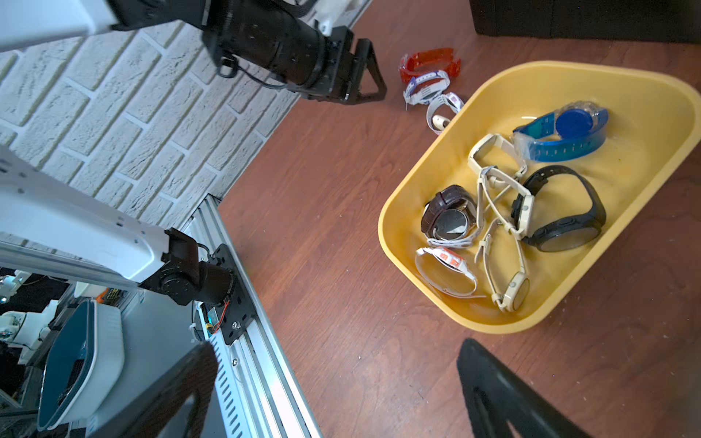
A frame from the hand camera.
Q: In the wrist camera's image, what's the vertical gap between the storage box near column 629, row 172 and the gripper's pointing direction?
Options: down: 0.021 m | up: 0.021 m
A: up: 0.021 m
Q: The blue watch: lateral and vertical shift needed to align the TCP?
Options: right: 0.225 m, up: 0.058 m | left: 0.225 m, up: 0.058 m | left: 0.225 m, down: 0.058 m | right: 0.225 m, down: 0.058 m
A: right: 0.225 m, up: 0.058 m
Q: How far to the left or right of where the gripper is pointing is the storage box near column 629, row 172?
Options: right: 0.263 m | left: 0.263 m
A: right: 0.263 m
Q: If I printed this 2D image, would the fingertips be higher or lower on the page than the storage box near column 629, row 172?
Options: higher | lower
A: lower
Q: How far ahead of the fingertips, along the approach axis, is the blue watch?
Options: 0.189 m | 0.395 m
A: 0.189 m
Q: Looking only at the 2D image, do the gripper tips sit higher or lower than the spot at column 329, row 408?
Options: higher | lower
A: higher
